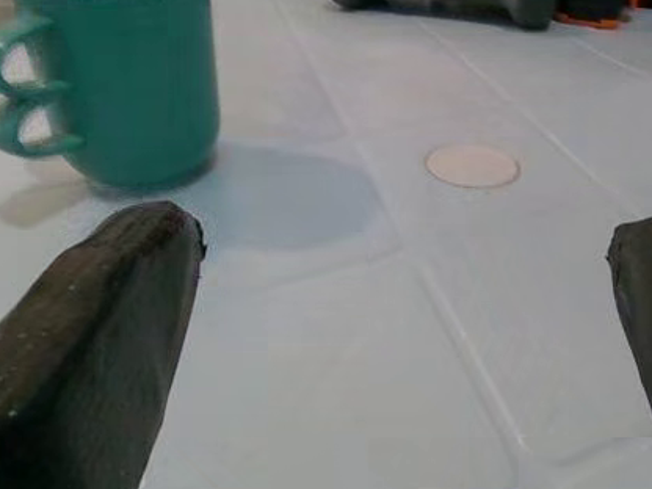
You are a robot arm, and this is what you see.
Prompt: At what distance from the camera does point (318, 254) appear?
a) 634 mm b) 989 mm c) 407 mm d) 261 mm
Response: d)

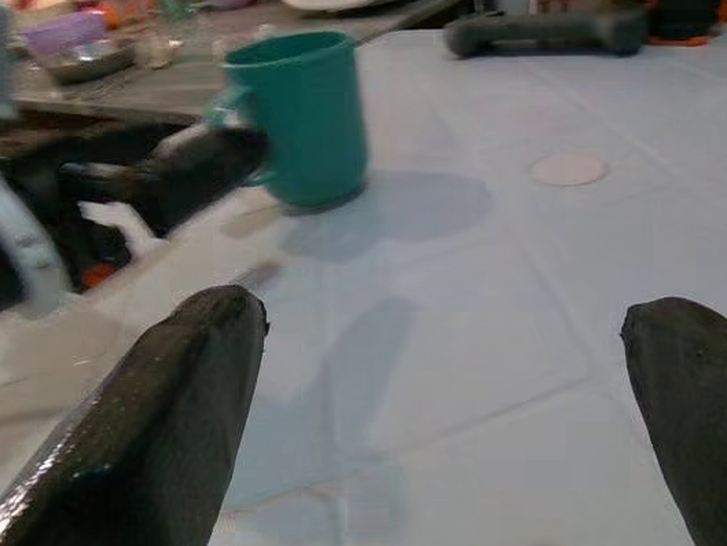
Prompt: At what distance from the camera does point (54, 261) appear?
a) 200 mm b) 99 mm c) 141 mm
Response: a)

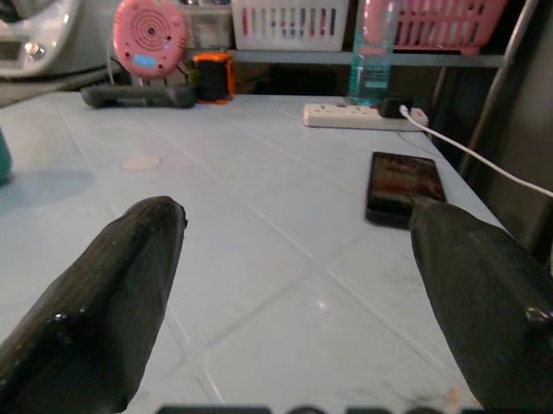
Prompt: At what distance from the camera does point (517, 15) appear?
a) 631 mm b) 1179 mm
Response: a)

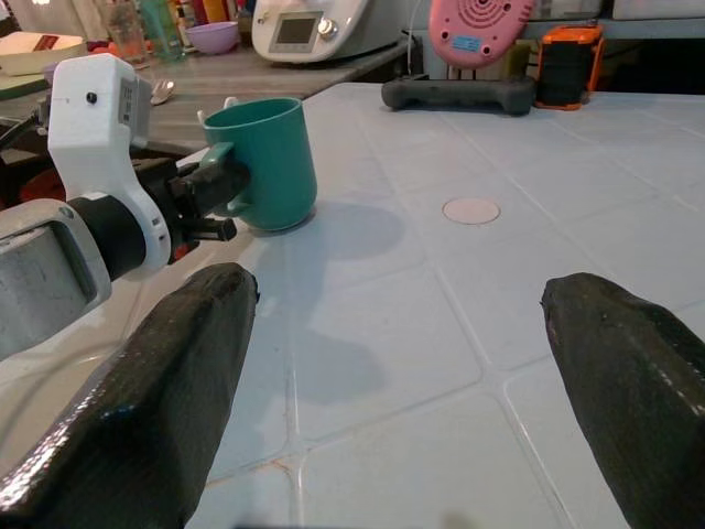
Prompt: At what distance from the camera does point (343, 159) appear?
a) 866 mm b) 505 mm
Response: b)

